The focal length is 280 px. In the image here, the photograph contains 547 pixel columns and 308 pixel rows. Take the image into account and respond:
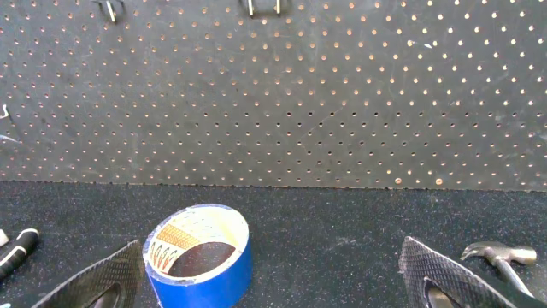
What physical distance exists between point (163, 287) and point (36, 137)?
0.324m

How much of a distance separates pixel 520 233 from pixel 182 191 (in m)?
0.404

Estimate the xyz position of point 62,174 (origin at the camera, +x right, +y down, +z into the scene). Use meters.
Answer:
(-0.310, 0.026, 0.412)

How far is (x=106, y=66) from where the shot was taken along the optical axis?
335mm

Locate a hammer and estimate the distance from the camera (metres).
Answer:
(500, 253), 0.261 metres

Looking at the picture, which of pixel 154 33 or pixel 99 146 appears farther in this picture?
pixel 99 146

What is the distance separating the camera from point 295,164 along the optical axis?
0.371m

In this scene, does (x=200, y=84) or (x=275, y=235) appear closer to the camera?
(x=275, y=235)

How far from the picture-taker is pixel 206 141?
14.47 inches

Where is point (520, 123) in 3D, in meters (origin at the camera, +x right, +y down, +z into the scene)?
(0.289, -0.038, 0.323)

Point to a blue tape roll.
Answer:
[198, 257]

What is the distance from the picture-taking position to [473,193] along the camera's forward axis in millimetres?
359

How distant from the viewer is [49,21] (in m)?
0.319

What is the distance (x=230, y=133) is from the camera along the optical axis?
0.359 meters

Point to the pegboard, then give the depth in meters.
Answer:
[273, 103], 0.336 meters

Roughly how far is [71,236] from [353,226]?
12.75 inches

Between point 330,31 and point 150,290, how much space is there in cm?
31.3

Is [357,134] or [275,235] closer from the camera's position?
[275,235]

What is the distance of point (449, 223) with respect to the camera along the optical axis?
1.036 ft

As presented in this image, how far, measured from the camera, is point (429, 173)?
359mm
